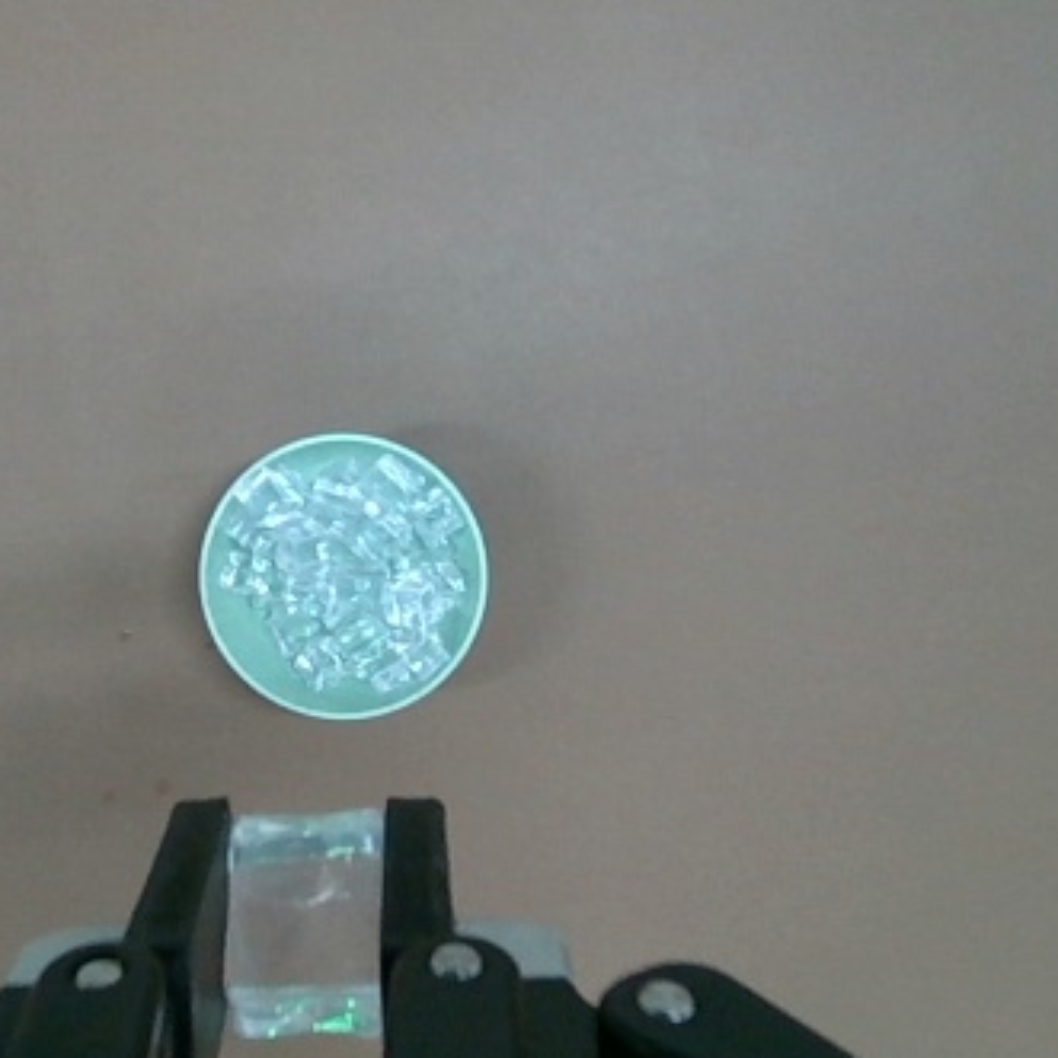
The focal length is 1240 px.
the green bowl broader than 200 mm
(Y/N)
N
